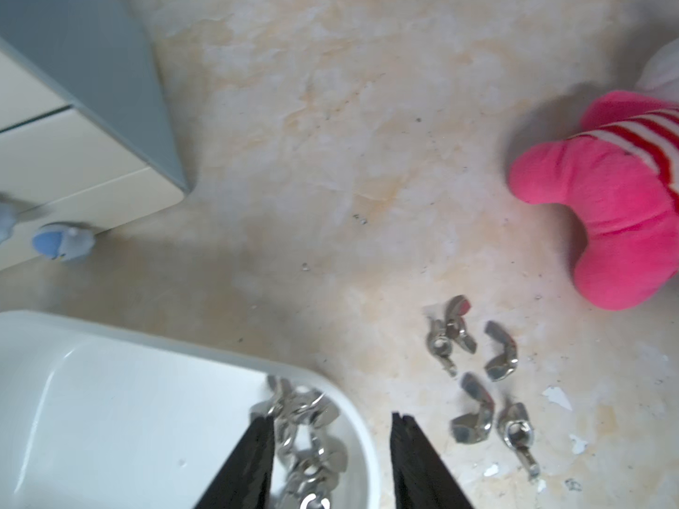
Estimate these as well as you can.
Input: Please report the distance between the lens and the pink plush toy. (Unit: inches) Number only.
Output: 6.0
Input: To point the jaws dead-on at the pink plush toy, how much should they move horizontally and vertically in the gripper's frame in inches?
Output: right 6.1 / up 2.0
